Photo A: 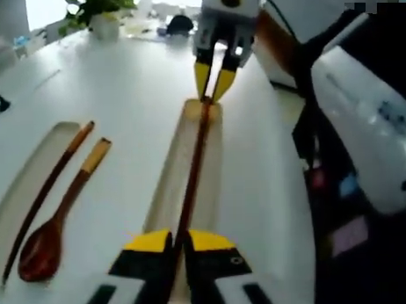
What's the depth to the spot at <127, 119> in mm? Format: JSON {"estimate_mm": 242}
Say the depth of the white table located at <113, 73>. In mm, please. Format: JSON {"estimate_mm": 357}
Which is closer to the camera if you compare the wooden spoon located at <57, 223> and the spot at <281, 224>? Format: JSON {"estimate": "wooden spoon located at <57, 223>"}
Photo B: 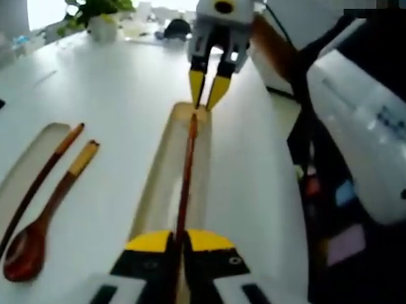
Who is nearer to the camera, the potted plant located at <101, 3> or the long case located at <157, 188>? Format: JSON {"estimate": "long case"}
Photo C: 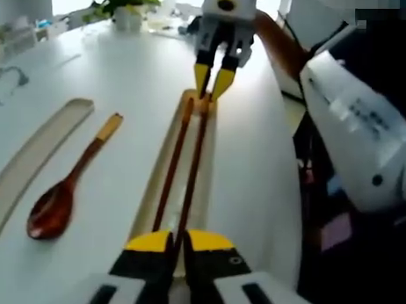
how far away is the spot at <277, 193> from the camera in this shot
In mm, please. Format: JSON {"estimate_mm": 195}
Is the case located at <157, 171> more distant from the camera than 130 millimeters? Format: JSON {"estimate": true}
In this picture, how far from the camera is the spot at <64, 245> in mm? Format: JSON {"estimate_mm": 109}
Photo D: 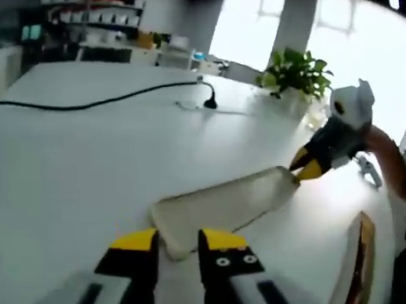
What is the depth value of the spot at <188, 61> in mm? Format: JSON {"estimate_mm": 2656}
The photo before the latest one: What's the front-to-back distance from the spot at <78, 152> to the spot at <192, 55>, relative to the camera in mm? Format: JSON {"estimate_mm": 302}
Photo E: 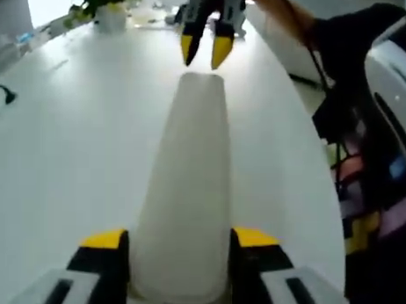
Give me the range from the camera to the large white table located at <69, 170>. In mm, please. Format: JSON {"estimate_mm": 152}
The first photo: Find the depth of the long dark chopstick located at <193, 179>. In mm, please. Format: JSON {"estimate_mm": 186}
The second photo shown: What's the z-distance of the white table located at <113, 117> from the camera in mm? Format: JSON {"estimate_mm": 242}
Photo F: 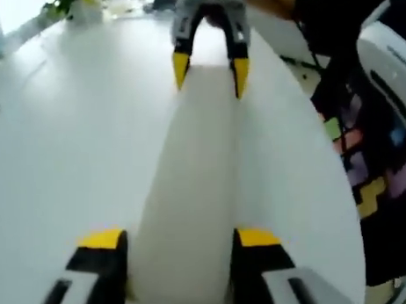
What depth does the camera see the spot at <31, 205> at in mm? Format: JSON {"estimate_mm": 112}
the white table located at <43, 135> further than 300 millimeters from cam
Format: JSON {"estimate": false}
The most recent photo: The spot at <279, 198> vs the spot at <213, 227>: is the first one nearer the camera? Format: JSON {"estimate": false}
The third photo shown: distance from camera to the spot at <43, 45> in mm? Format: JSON {"estimate_mm": 548}
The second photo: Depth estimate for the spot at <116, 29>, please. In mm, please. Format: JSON {"estimate_mm": 621}
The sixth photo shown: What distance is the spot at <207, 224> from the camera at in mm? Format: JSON {"estimate_mm": 99}
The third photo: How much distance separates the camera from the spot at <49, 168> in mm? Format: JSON {"estimate_mm": 154}
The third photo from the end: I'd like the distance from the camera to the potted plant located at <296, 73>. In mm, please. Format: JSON {"estimate_mm": 848}
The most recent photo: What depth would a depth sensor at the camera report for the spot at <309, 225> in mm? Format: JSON {"estimate_mm": 133}
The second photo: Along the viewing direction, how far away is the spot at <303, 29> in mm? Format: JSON {"estimate_mm": 1482}
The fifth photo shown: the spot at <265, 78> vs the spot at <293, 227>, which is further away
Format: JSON {"estimate": "spot at <265, 78>"}
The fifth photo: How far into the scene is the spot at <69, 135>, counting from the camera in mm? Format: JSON {"estimate_mm": 184}
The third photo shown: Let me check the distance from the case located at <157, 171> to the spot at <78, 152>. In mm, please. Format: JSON {"estimate_mm": 100}
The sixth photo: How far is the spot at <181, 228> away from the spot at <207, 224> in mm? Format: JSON {"estimate_mm": 15}
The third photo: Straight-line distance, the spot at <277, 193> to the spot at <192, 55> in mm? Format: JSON {"estimate_mm": 449}
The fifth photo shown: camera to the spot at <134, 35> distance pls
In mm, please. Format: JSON {"estimate_mm": 529}
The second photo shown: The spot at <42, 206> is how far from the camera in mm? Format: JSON {"estimate_mm": 126}
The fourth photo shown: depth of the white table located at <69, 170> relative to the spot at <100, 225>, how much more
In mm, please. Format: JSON {"estimate_mm": 33}
